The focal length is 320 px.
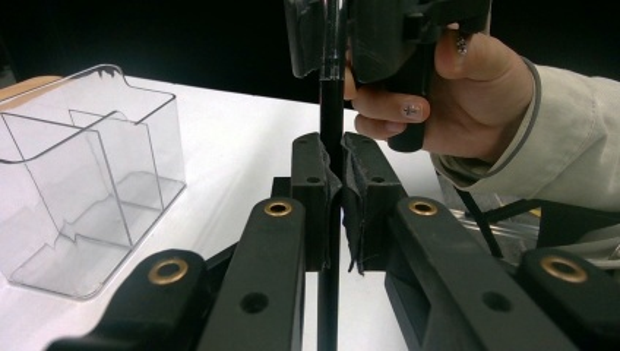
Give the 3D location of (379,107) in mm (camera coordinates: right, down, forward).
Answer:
(41, -41, 189)

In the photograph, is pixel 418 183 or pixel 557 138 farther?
pixel 418 183

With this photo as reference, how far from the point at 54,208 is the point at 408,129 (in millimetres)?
205

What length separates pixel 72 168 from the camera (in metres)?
0.16

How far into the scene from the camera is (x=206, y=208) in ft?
0.90

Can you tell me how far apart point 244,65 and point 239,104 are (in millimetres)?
346

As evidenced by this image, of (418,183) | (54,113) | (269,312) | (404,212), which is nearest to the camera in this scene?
(269,312)

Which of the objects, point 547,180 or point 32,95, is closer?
point 32,95

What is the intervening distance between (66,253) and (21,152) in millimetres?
72

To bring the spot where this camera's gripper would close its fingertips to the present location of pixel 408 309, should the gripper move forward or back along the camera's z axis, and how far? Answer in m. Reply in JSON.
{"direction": "back", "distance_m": 0.038}

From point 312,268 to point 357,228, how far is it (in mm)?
17

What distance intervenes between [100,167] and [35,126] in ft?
0.18

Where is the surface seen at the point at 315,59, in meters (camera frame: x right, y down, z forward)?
(0.002, -0.042, 0.115)

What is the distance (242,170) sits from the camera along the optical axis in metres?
0.32

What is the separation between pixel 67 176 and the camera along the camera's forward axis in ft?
0.52

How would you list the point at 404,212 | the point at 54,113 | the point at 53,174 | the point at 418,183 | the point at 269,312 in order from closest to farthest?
the point at 269,312
the point at 404,212
the point at 53,174
the point at 54,113
the point at 418,183

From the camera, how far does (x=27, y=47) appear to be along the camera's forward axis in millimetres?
979

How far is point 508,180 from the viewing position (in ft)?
0.73

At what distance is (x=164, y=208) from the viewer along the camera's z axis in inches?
10.29

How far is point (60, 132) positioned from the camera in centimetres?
19.4

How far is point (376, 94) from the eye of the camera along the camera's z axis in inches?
7.46

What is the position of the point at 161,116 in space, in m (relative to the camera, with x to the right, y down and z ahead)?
(-0.107, -0.043, 0.227)

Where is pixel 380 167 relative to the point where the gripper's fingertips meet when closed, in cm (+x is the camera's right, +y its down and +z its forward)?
(0.9, -0.4, -2.6)

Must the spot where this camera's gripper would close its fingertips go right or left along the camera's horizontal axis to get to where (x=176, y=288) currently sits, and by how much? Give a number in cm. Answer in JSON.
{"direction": "left", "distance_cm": 3.3}

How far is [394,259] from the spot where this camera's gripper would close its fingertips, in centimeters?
3.8
